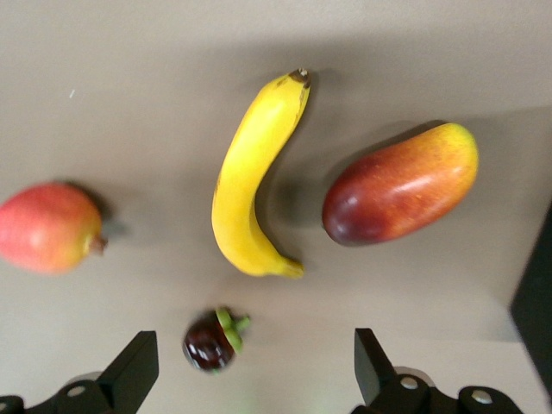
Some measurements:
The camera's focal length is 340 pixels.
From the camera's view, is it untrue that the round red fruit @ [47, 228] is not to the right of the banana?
no
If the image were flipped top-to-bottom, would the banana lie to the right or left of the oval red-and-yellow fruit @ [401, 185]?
left
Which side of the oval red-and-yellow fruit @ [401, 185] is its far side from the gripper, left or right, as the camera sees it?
right
